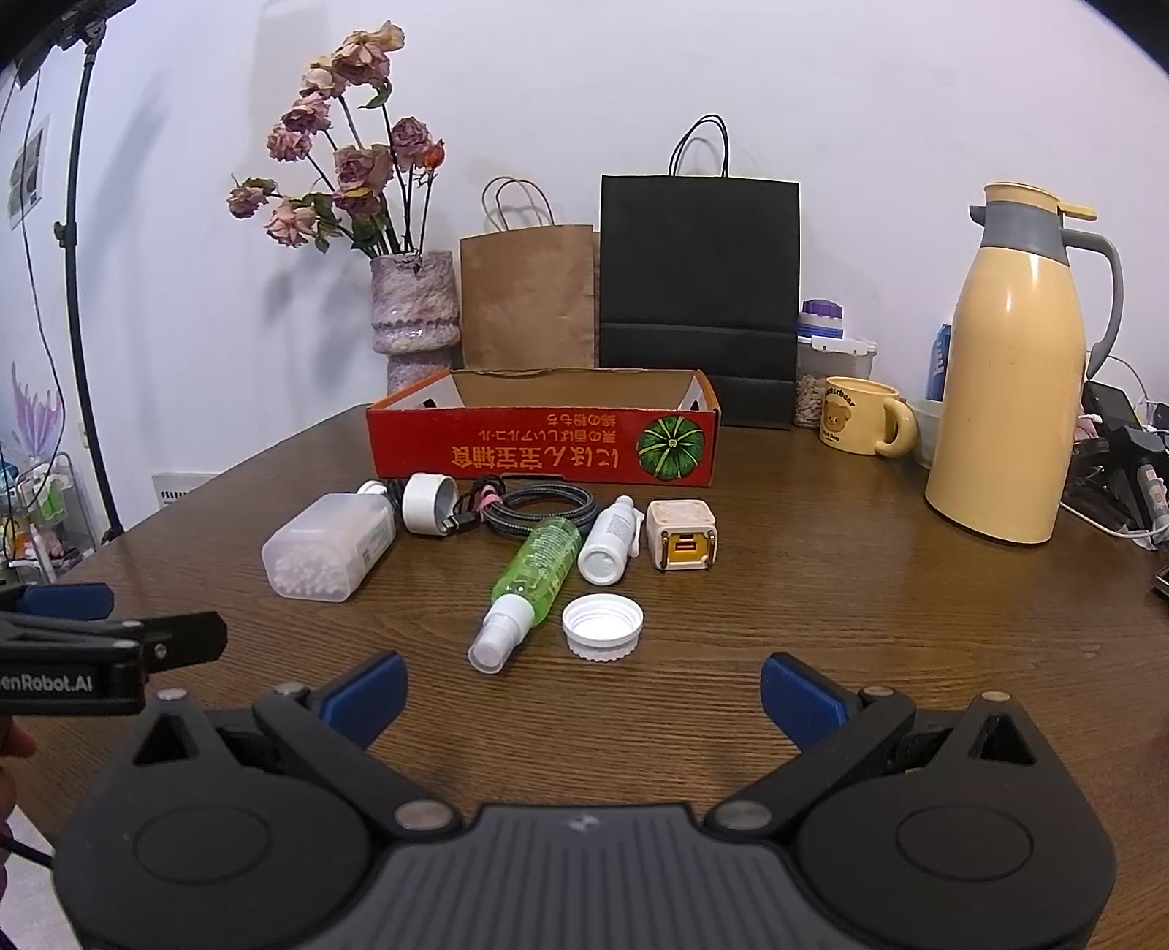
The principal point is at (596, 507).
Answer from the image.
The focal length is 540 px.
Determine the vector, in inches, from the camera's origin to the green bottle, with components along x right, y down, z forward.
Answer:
(-1.3, 1.3, 11.2)
